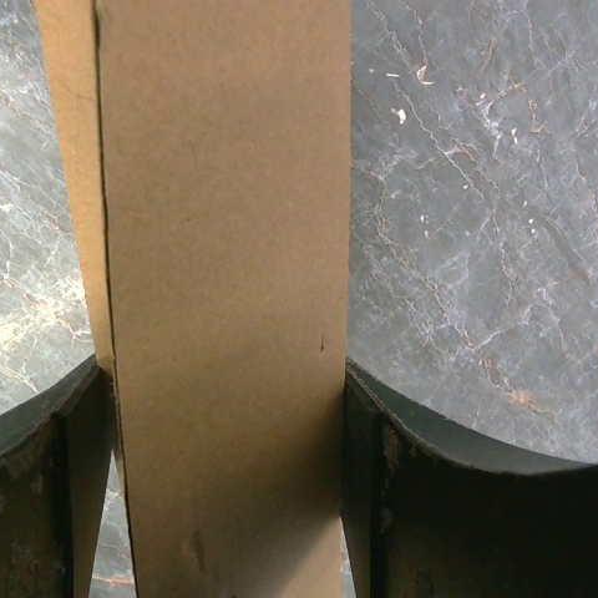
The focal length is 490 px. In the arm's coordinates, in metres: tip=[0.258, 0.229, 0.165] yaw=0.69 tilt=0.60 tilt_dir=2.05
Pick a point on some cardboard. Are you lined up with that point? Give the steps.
Cardboard: at (213, 123)
Spot straight below the gripper: (219, 359)
Gap right in the image ≈ -0.008 m
Gap up in the image ≈ 0.065 m
Image right, in the arm's axes = (cos(yaw), sin(yaw)) = (cos(0.69), sin(0.69)) = (0.771, 0.637)
Image up, in the arm's axes = (-sin(yaw), cos(yaw)) = (-0.637, 0.771)
Move = gap right × image right + gap up × image up = -0.008 × (0.771, 0.637) + 0.065 × (-0.637, 0.771) = (-0.048, 0.045) m
Goal = tip + move = (0.258, 0.229) + (-0.048, 0.045) = (0.210, 0.274) m
Length of the move = √((-0.048)² + 0.045²) = 0.066 m
Lined up (within 0.02 m)? 0.066 ≥ 0.02, so no
